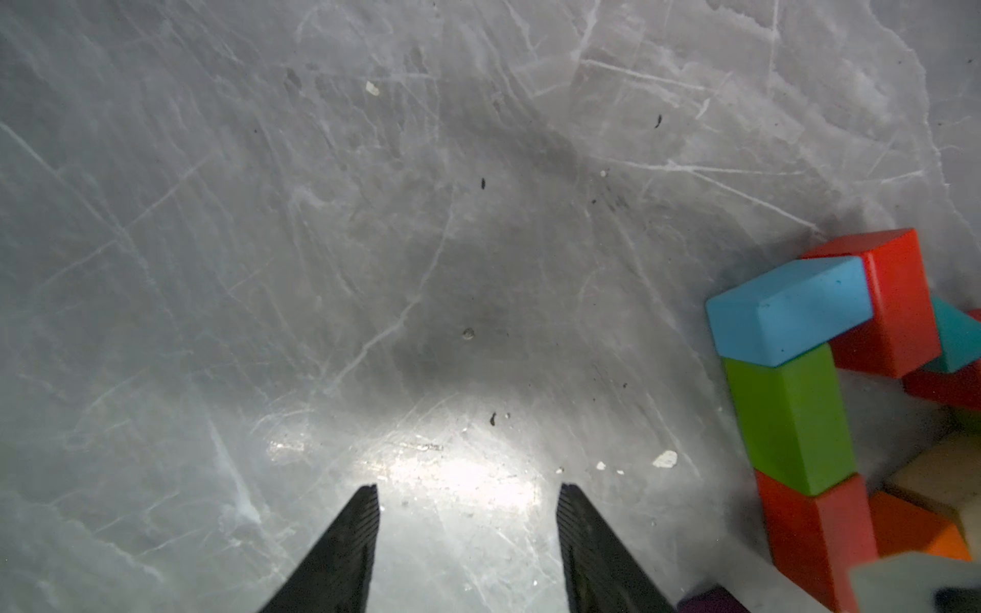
[INFO] the red brick at <819, 528> along-axis offset from the fingertips: 37 mm
[INFO] finger alignment to the red brick at <819, 528>: right: 159 mm, down: 71 mm
[INFO] claw tip to the light blue brick at <802, 303> distance: 159 mm
[INFO] the green brick at <788, 399> side relative to gripper (left/right): right
